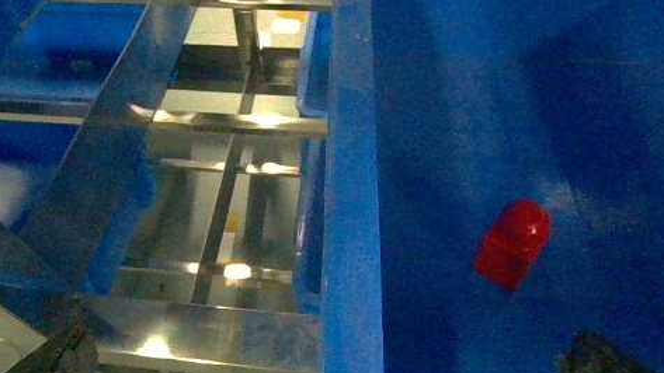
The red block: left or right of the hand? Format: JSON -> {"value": "right"}
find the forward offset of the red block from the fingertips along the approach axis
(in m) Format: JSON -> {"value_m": 0.204}
